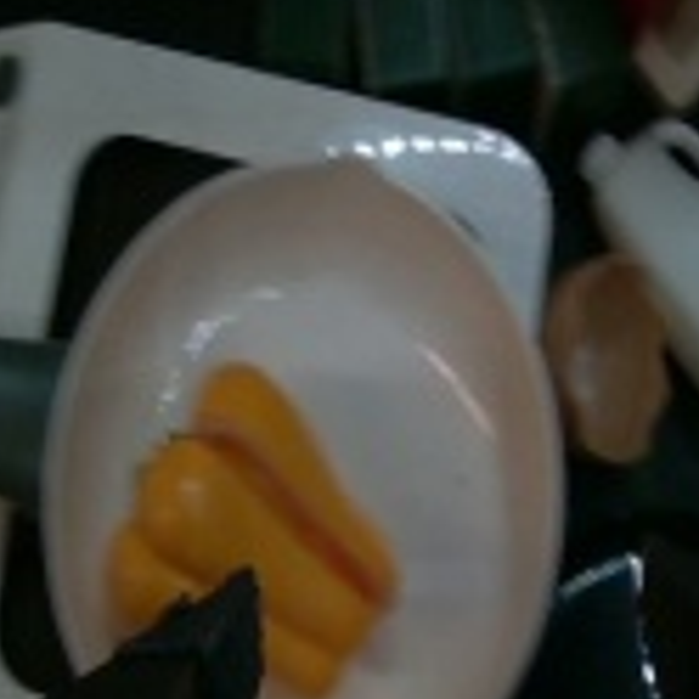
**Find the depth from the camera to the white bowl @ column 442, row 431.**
23.1 cm

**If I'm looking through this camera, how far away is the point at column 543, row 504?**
20.4 cm

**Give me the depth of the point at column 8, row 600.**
23.6 cm

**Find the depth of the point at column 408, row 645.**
22.0 cm

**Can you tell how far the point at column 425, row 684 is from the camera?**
21.5 cm

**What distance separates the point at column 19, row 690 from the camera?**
22.8 cm

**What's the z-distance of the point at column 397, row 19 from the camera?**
25.4 cm

